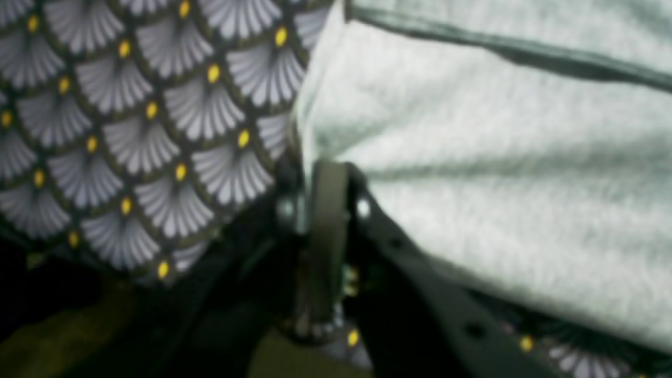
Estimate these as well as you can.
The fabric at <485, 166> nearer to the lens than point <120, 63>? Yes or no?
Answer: Yes.
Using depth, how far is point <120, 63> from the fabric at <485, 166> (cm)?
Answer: 13.9 cm.
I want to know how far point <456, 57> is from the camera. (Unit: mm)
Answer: 120 mm.
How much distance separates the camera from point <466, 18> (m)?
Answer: 0.119 m.
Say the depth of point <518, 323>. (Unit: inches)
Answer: 5.2 in.
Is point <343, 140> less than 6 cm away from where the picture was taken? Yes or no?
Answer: No.
